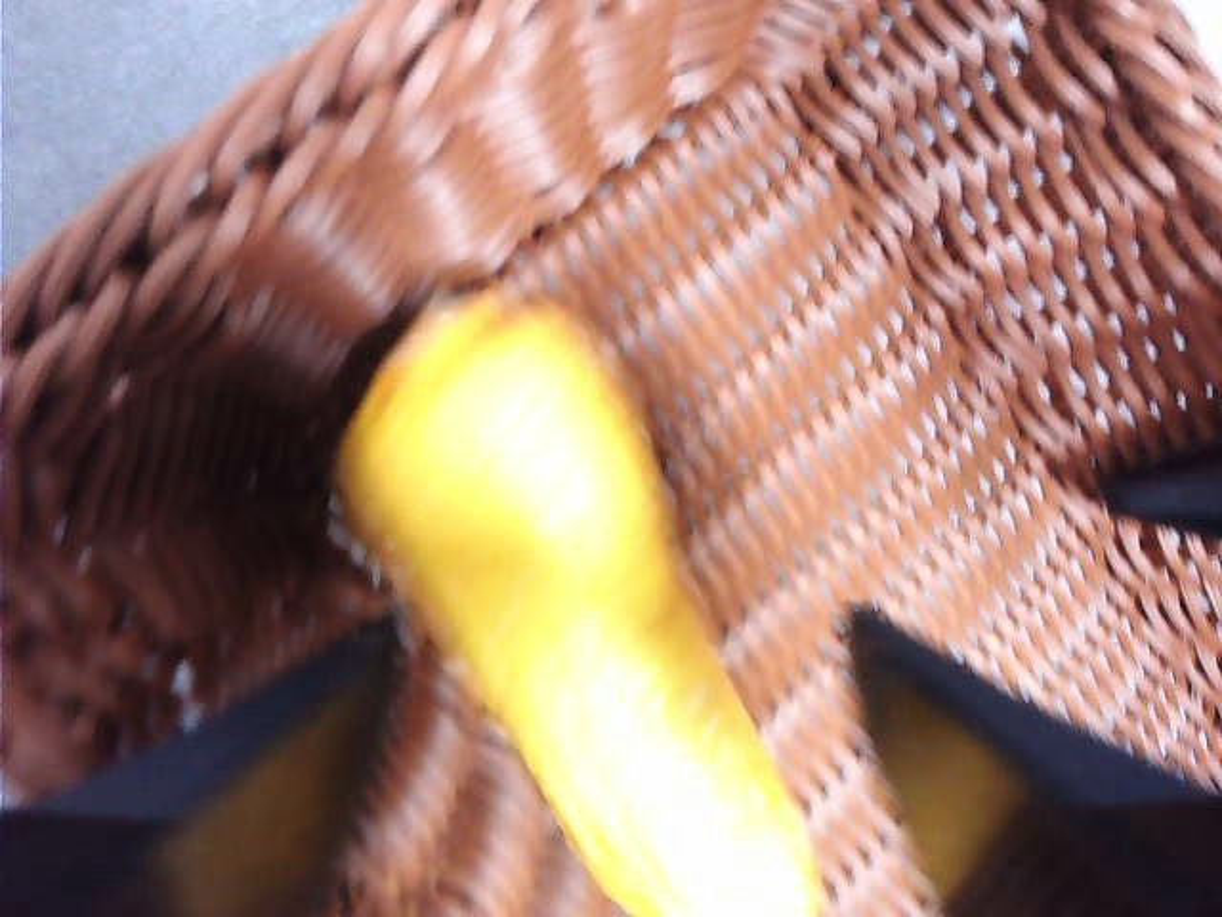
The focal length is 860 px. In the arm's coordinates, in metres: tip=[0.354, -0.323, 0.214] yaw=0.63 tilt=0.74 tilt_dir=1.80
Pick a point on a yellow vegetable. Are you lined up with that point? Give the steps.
Yellow vegetable: pixel (552, 631)
Spot straight below the gripper: (508, 674)
Error right in the picture ~ 0.009 m
Error up in the picture ~ 0.011 m
Picture right, in the arm's axes = (cos(yaw), sin(yaw)) = (cos(0.63), sin(0.63)) = (0.808, 0.589)
Picture up, in the arm's axes = (-sin(yaw), cos(yaw)) = (-0.589, 0.808)
Move = error right * picture right + error up * picture up = 0.009 * (0.808, 0.589) + 0.011 * (-0.589, 0.808) = (0.001, 0.014) m
New position = tip + move = (0.354, -0.323) + (0.001, 0.014) = (0.355, -0.309) m
Distance to move = sqrt(0.001**2 + 0.014**2) = 0.014 m
Lined up (within 0.02 m)? 0.014 < 0.02, so yes
